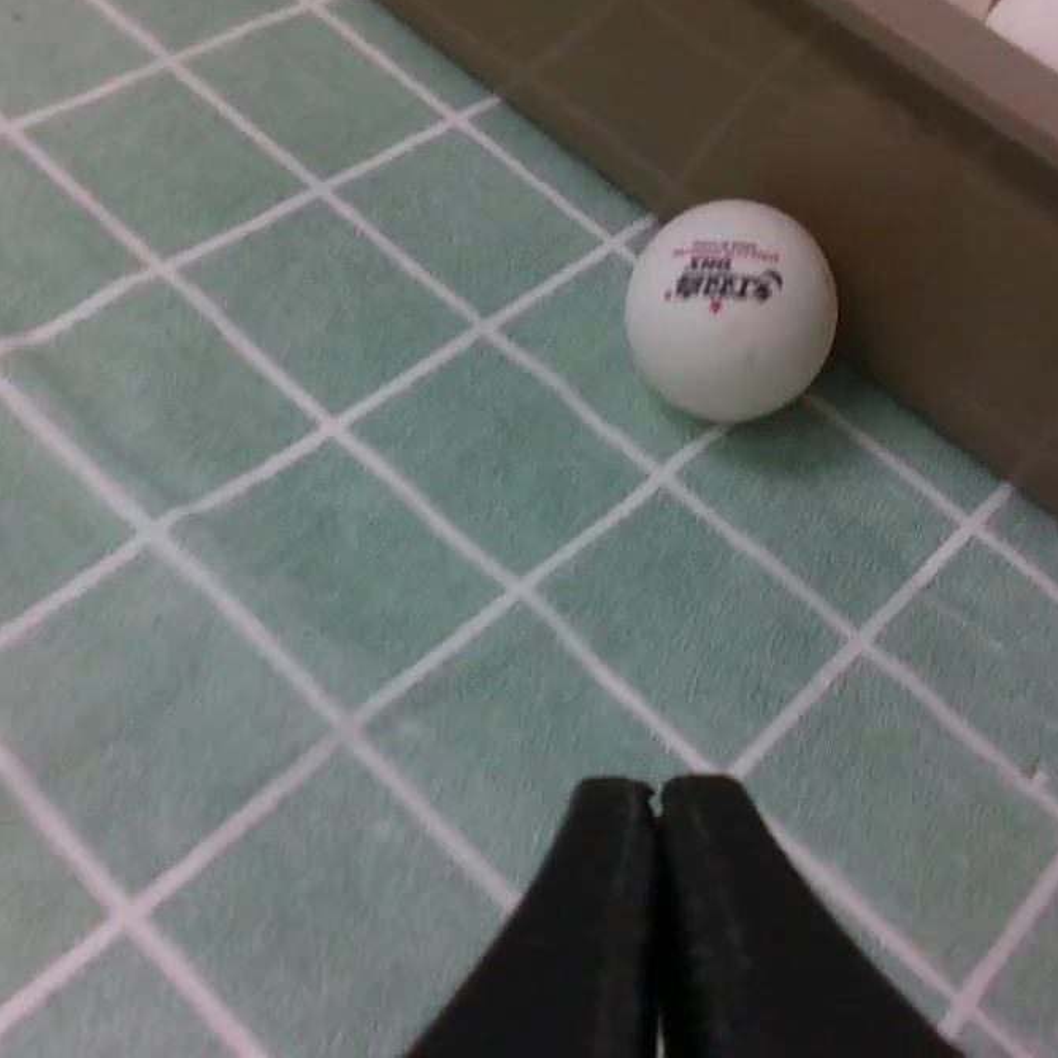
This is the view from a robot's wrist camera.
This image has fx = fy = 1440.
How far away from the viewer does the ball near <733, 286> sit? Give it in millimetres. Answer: 258
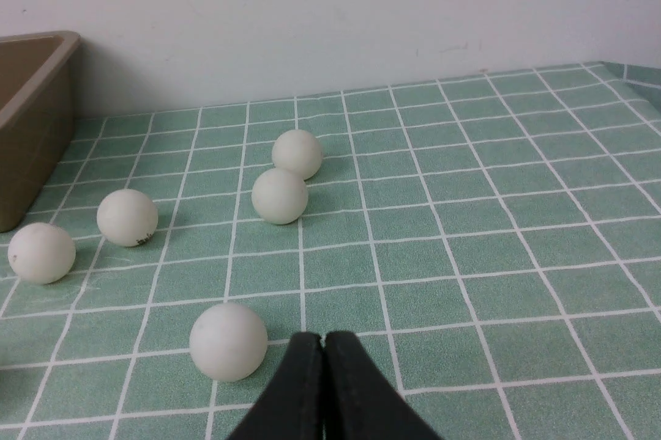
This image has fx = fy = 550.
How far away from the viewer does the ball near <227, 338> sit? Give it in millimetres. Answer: 276
